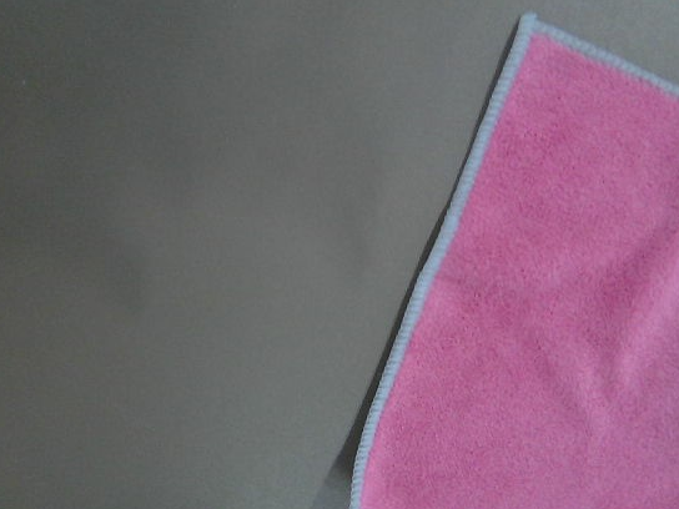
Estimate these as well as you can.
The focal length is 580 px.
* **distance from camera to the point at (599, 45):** 26.4 cm
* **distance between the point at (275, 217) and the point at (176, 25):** 8.5 cm
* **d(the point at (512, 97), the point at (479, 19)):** 3.6 cm
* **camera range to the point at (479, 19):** 25.3 cm
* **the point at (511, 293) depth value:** 26.6 cm
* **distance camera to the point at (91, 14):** 22.7 cm
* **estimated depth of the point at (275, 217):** 24.7 cm
